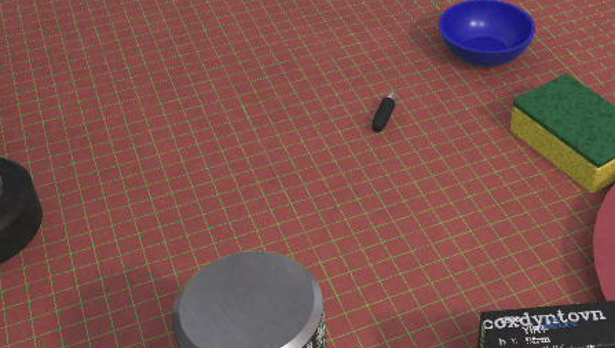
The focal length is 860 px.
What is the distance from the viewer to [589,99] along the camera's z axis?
0.65m

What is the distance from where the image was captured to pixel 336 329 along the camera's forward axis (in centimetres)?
55.5

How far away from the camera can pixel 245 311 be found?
431mm

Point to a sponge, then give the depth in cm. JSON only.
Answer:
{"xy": [579, 131], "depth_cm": 62.7}

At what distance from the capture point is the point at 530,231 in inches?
23.71

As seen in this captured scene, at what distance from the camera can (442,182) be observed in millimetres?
644

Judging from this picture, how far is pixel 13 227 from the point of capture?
60.2 cm

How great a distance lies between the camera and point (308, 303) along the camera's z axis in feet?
1.42
